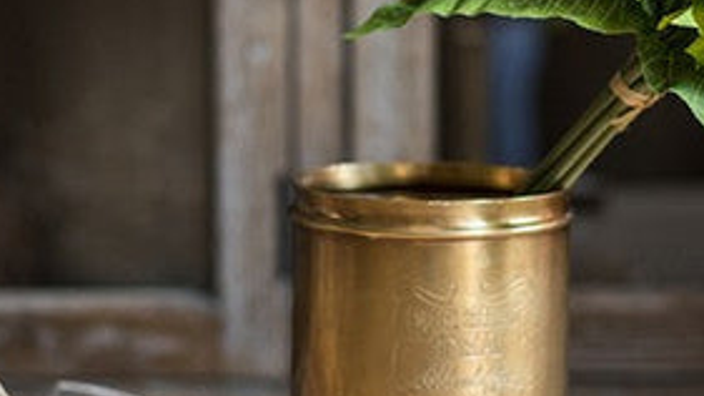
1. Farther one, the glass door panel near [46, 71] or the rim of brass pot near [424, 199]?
glass door panel
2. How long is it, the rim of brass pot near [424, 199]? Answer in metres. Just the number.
0.1
